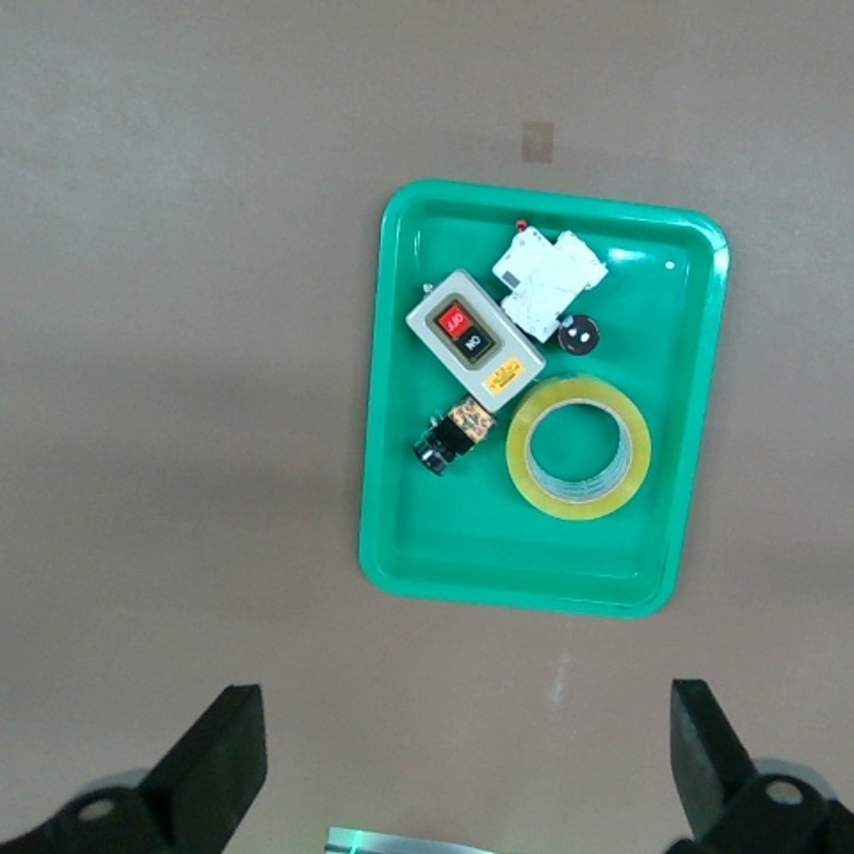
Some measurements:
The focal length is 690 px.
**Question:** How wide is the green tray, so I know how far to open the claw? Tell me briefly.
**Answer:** Around 26.2 cm across.

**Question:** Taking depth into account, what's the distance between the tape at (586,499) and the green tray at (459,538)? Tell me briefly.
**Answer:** Straight line: 12.3 cm.

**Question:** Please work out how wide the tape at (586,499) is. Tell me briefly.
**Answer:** Close to 10.9 cm.

